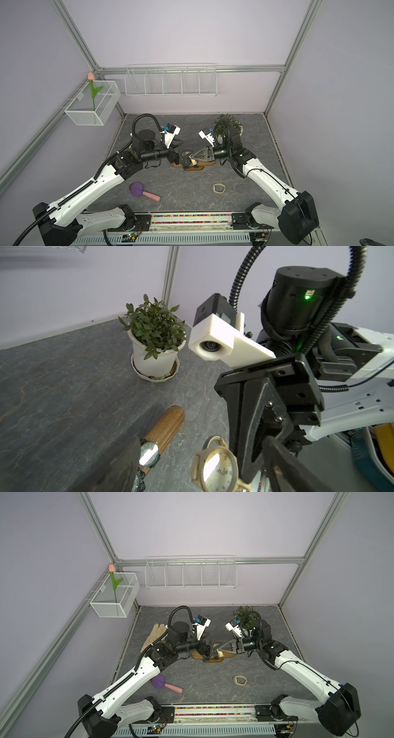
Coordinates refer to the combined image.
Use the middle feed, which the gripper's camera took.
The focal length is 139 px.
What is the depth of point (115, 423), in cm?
35.5
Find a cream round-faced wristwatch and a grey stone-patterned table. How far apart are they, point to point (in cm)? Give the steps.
Cream round-faced wristwatch: at (217, 469), depth ≈ 9.2 cm
Grey stone-patterned table: at (63, 385), depth ≈ 36.9 cm
Gap in the image plane ≈ 37.2 cm
Depth gap = 36.9 - 9.2 = 27.7 cm
Straight-line distance = sqrt(gap in the image plane^2 + depth gap^2) = sqrt(37.2^2 + 27.7^2) = 46.4 cm
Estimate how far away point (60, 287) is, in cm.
42.2
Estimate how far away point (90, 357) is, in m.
0.439
